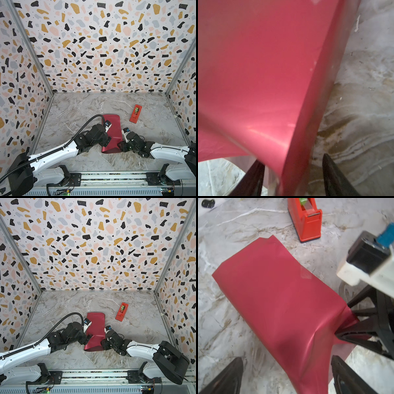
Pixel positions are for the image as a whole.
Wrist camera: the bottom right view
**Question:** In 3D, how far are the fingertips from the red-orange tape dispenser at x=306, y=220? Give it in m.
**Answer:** 0.295

